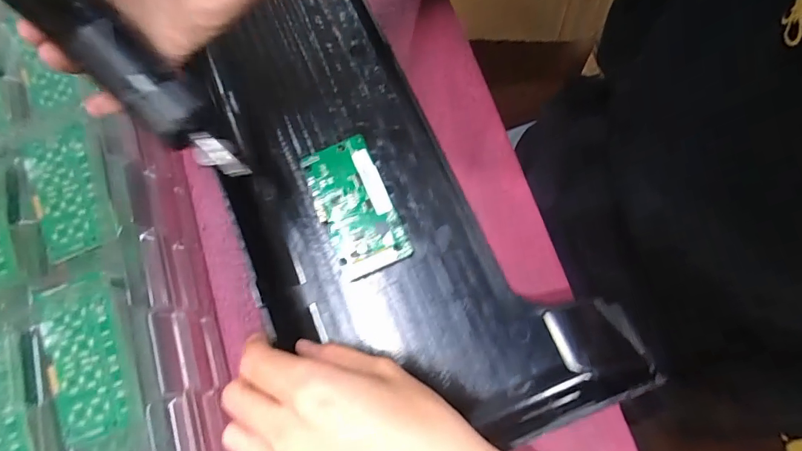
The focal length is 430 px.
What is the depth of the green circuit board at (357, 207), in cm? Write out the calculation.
Opposite edges: (328, 146), (381, 269)
Actual span ~ 9.2 cm
Apparent span = sqrt((381 - 328)**2 + (269 - 146)**2) = 134 px
Distance = focal length * actual span / apparent span = 430 * 9.2 / 134 = 29.5 cm
